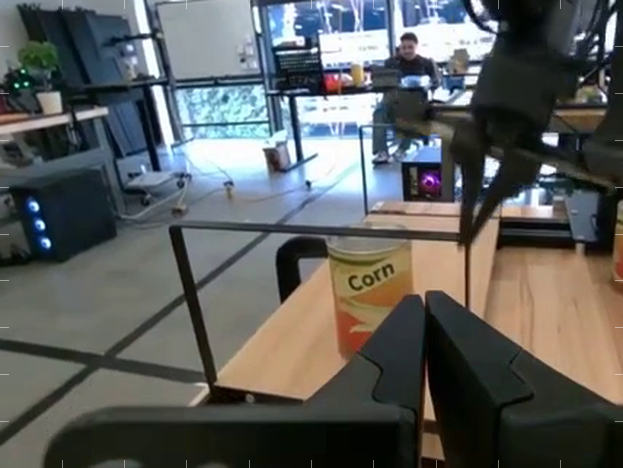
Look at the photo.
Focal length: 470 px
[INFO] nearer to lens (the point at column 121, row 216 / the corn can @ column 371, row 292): The corn can @ column 371, row 292.
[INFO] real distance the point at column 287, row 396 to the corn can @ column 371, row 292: 0.10 m.
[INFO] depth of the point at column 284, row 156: 4.32 m.
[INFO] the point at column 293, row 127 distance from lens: 4.30 m.
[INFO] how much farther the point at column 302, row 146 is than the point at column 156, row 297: 1.97 m.
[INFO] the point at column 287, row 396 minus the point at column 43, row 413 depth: -1.40 m.
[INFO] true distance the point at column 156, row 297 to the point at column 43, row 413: 0.80 m.
